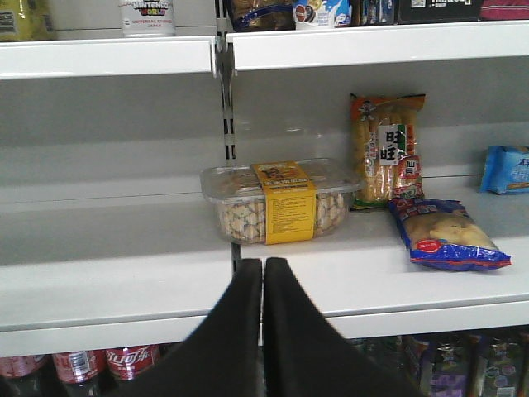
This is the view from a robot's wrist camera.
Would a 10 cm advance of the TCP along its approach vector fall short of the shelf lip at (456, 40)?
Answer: Yes.
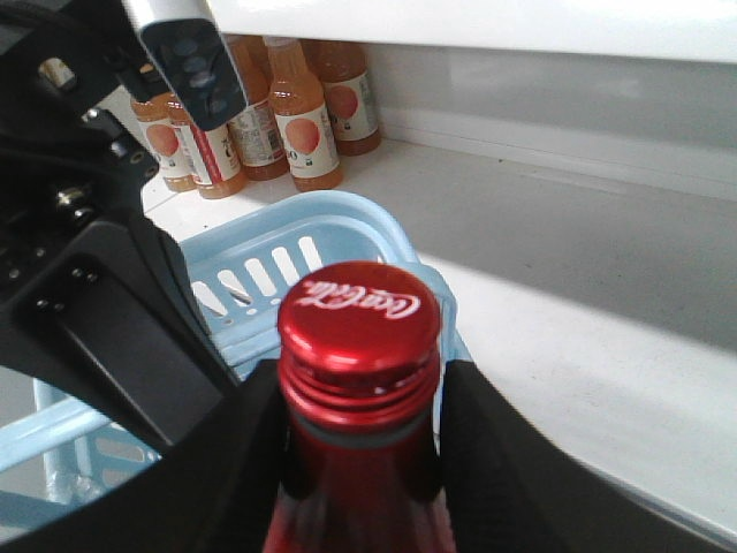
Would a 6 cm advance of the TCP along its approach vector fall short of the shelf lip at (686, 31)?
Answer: Yes.
